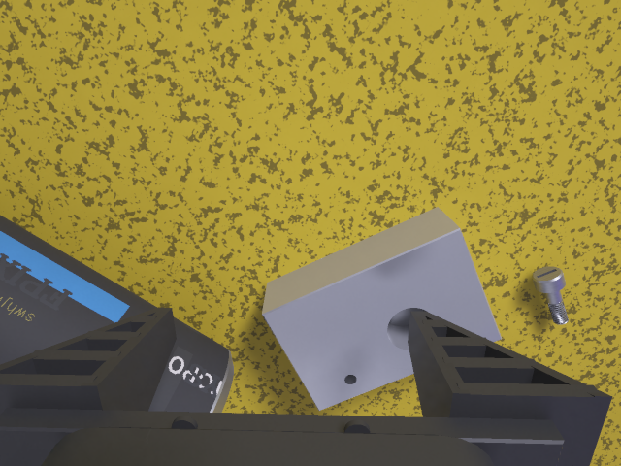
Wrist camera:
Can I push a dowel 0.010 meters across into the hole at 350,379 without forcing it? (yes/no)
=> no
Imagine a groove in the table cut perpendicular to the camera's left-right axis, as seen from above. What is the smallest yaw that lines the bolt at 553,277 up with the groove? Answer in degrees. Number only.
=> 22
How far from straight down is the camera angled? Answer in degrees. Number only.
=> 20
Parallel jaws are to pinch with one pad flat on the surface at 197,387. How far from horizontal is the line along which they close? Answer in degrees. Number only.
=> 23
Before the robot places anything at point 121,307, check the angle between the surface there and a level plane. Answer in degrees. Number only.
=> 90
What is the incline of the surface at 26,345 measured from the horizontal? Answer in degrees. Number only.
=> 47
